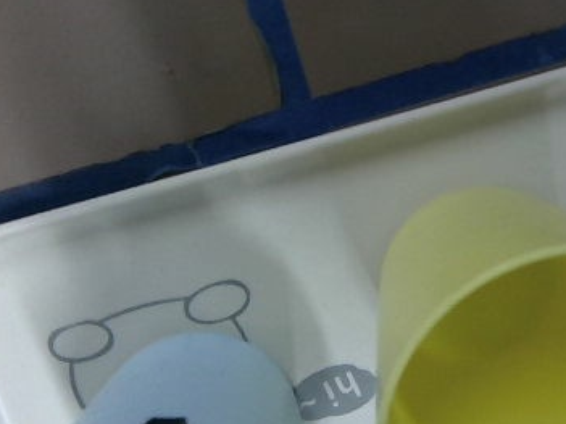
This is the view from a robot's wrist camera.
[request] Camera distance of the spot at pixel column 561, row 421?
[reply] About 7.2 inches.
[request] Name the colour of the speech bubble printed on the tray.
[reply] Grey
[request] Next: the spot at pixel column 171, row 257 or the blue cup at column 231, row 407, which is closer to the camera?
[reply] The blue cup at column 231, row 407.
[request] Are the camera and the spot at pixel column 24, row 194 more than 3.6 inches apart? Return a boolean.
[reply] True
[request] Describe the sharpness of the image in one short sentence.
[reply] The image is somewhat soft and low in detail.
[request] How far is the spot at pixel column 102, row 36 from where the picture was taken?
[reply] About 8.1 inches.
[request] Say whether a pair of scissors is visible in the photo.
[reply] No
